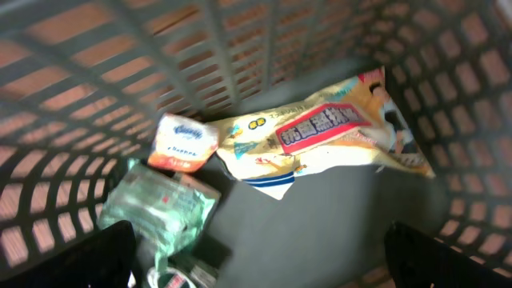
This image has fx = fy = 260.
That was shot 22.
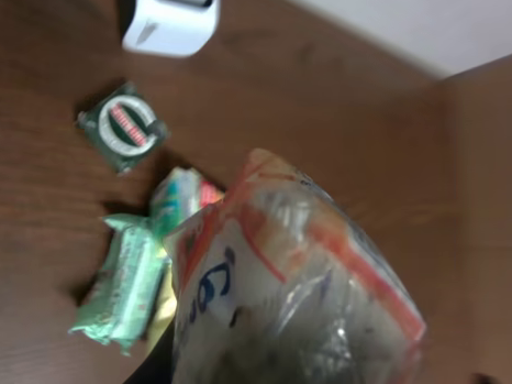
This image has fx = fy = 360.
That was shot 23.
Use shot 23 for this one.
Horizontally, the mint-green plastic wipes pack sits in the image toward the left.
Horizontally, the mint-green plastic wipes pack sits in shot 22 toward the left.
